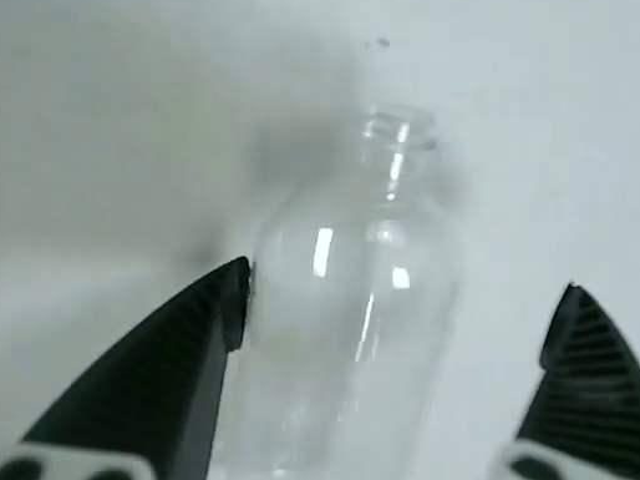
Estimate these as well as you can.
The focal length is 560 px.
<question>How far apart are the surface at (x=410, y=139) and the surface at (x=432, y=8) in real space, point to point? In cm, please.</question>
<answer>2.9</answer>
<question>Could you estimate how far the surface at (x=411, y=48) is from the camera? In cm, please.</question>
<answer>12.5</answer>
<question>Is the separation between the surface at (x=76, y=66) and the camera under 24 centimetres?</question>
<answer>Yes</answer>
